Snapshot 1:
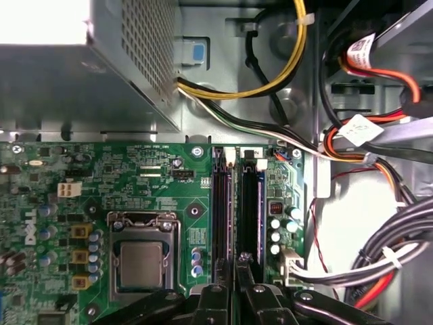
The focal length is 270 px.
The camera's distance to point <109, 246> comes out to 0.192 meters.
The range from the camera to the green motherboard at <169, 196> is 0.198 meters.
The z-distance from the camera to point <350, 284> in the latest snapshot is 0.149 meters.
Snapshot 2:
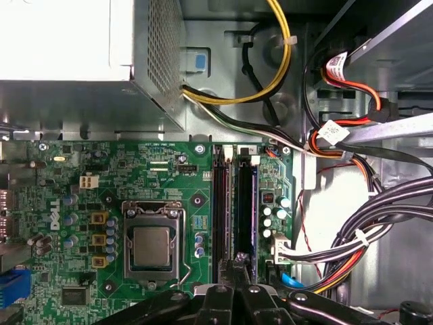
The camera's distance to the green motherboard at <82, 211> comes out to 0.227 meters.
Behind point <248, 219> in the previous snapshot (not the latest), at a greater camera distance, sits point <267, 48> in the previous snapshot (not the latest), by 0.031 meters.
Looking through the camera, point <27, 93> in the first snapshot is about 0.096 meters away.
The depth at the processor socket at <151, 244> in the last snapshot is 0.221 meters.
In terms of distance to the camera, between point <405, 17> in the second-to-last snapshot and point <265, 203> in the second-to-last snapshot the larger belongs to point <265, 203> in the second-to-last snapshot.
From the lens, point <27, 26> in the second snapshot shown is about 0.084 meters away.
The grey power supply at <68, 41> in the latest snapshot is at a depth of 0.084 meters.
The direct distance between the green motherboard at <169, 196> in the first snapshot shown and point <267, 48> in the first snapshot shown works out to 0.137 meters.
